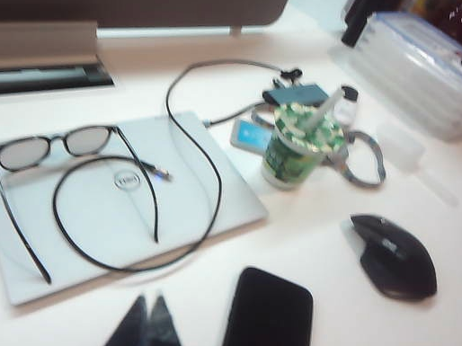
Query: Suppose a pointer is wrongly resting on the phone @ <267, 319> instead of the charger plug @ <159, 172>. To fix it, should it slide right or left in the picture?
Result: left
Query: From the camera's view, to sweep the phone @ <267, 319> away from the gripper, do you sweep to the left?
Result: no
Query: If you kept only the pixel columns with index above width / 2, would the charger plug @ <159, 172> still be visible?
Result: no
